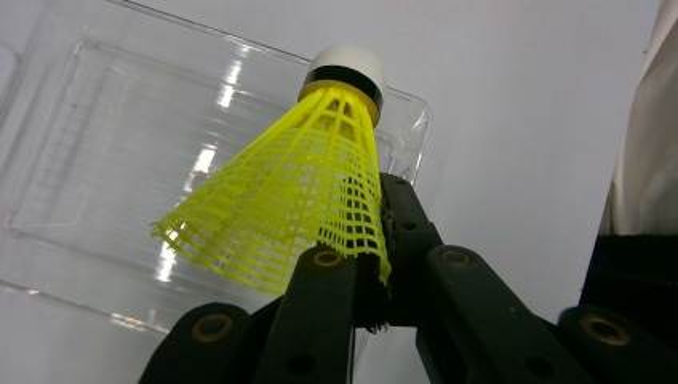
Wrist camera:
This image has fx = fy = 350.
The photo places the shuttlecock at (x=320, y=184) at a depth of 8.8 cm.
The depth at the tray at (x=96, y=144) is 25.0 cm.
The z-distance from the camera to pixel (x=422, y=157) is 26.4 cm.
